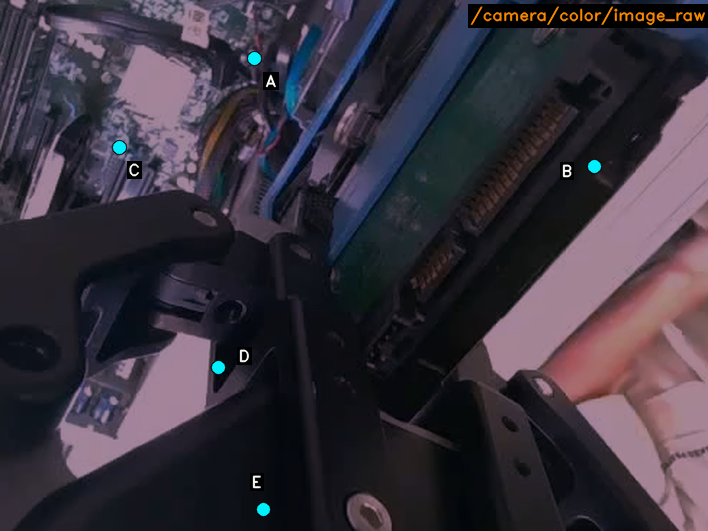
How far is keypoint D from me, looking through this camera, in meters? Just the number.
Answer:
0.114
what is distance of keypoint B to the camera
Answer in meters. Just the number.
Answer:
0.091
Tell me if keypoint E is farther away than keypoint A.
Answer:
Nope.
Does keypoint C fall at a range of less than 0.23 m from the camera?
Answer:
Nope.
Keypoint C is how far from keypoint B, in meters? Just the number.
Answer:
0.415
